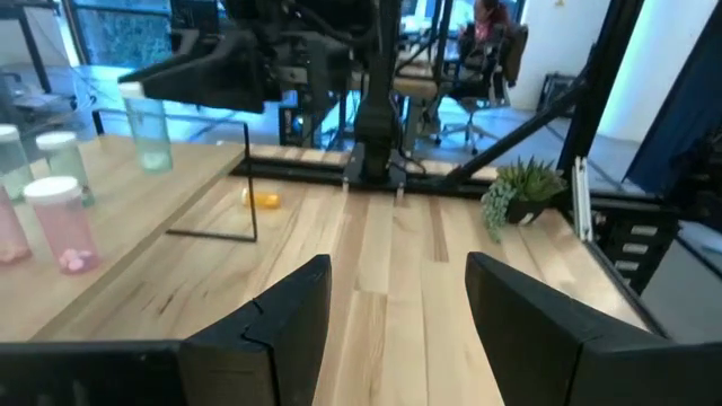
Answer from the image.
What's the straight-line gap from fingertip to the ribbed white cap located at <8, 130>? About 381 mm straight-line.
